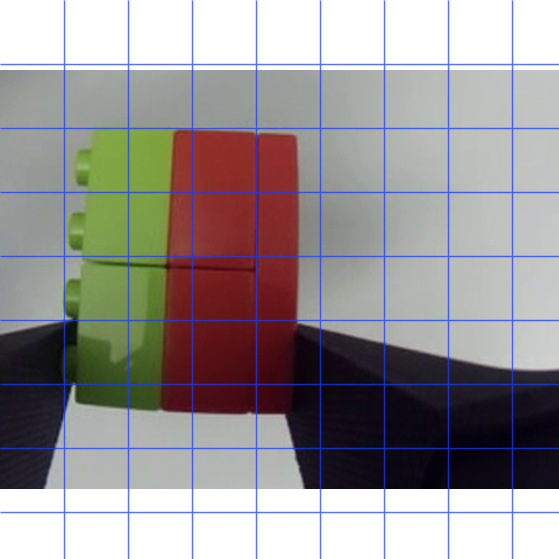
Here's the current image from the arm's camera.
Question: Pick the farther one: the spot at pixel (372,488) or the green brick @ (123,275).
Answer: green brick @ (123,275)

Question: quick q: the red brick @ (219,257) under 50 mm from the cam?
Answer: nope

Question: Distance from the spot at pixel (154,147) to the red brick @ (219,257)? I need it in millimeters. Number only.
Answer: 34

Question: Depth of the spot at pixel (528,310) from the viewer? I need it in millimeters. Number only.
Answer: 189

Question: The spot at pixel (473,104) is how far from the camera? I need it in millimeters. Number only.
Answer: 208

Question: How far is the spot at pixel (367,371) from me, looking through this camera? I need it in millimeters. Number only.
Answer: 81

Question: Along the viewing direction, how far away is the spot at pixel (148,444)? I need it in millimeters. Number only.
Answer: 242

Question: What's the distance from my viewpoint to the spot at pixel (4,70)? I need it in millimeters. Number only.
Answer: 356

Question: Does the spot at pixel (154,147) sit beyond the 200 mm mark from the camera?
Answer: nope

